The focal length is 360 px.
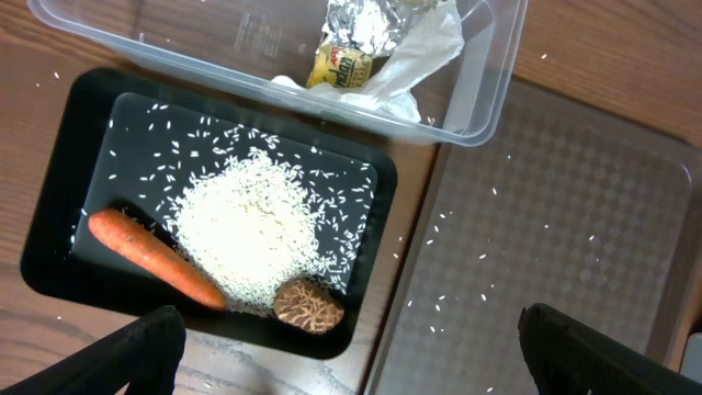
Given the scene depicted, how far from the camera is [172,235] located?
32.5 centimetres

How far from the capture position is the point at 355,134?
342 mm

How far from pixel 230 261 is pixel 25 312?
0.611 ft

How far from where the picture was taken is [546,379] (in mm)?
85

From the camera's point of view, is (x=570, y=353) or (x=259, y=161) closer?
(x=570, y=353)

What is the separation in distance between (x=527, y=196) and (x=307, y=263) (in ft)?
0.753

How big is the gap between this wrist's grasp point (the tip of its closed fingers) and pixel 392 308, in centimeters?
26.7

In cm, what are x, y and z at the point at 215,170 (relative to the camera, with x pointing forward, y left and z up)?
(32.8, 12.7, 2.5)

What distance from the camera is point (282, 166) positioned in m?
0.334

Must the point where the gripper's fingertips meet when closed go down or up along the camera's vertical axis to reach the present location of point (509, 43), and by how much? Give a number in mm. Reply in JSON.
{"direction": "up", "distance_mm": 145}

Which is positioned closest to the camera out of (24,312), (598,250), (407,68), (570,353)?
(570,353)

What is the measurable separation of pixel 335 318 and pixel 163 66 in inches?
10.21

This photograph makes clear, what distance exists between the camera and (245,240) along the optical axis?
1.088 feet

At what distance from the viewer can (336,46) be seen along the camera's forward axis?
1.019ft

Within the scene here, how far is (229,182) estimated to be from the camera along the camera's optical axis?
0.329 meters

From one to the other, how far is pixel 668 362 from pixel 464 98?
1.212 feet

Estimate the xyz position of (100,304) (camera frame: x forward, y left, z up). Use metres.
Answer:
(0.300, 0.216, -0.091)

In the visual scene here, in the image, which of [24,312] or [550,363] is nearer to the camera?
[550,363]

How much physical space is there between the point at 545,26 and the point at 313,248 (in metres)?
0.326

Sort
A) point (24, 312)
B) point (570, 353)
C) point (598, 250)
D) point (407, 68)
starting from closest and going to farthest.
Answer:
point (570, 353), point (407, 68), point (24, 312), point (598, 250)

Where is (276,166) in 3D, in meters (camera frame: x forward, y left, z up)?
(0.334, 0.072, 0.029)

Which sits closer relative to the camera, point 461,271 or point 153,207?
point 153,207

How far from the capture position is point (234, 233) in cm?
33.0

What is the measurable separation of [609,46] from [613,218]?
181 millimetres

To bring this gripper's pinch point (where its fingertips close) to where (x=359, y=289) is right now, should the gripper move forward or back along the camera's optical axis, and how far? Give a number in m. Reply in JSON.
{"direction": "forward", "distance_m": 0.239}

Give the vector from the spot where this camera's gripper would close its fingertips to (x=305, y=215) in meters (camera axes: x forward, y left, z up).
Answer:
(0.242, 0.044, 0.017)

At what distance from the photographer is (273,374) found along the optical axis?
13.46 inches
